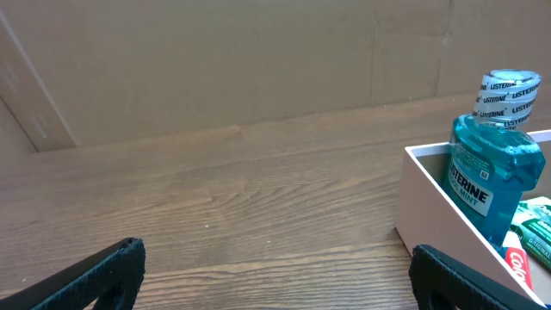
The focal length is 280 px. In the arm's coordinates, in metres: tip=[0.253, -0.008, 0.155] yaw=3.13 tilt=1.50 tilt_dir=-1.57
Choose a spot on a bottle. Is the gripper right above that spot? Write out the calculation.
Bottle: pixel (498, 159)
Spot straight below the gripper: below the image
Error right in the image ≈ 0.149 m
Error up in the image ≈ 0.099 m
Image right, in the arm's axes = (cos(yaw), sin(yaw)) = (cos(3.13), sin(3.13)) = (-1.000, 0.012)
Image up, in the arm's axes = (-sin(yaw), cos(yaw)) = (-0.012, -1.000)
Move = error right · image right + error up · image up = 0.149 · (-1.000, 0.012) + 0.099 · (-0.012, -1.000) = (-0.150, -0.097) m
Goal = tip + move = (0.253, -0.008) + (-0.150, -0.097) = (0.103, -0.105) m
Distance to move = √((-0.150)² + (-0.097)²) = 0.179 m
Lined up (within 0.02 m)? 0.179 ≥ 0.02, so no
